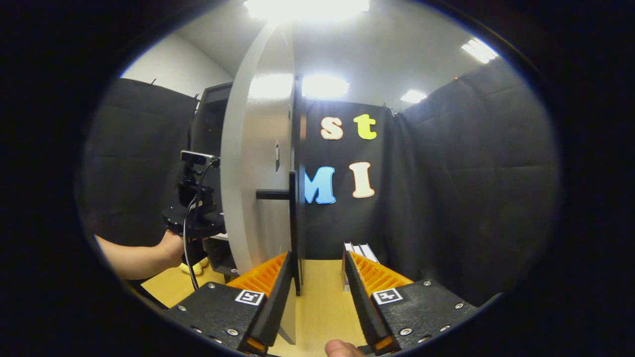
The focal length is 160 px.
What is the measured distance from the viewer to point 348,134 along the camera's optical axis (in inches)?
44.47

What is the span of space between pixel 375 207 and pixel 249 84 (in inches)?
42.57

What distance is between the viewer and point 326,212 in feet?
3.238

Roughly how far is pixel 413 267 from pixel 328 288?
57.8cm

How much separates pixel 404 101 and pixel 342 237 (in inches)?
118.46

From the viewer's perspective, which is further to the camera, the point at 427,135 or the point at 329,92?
the point at 329,92

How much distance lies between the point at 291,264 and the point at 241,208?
77mm

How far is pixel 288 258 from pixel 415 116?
1157 millimetres

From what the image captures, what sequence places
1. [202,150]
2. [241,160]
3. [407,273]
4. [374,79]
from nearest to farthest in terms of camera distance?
[241,160] → [202,150] → [407,273] → [374,79]

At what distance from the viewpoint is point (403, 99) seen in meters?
2.346

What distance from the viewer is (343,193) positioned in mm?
1028

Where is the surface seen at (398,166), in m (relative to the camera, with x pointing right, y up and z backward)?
(0.562, 0.128, -1.021)

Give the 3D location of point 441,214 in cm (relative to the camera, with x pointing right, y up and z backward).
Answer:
(66.0, -19.6, -65.3)

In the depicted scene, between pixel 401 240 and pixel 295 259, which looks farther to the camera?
pixel 401 240

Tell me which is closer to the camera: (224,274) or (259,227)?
(259,227)

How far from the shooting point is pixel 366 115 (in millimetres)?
1184

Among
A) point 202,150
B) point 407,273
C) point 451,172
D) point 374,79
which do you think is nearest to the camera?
point 202,150

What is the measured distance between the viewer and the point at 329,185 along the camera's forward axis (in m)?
1.013

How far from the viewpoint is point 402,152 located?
1.015m

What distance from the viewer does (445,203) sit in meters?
0.633

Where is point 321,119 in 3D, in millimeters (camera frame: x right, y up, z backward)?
(25, 546, -1138)

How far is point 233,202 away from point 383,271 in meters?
0.112

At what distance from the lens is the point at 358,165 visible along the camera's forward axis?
108.4cm
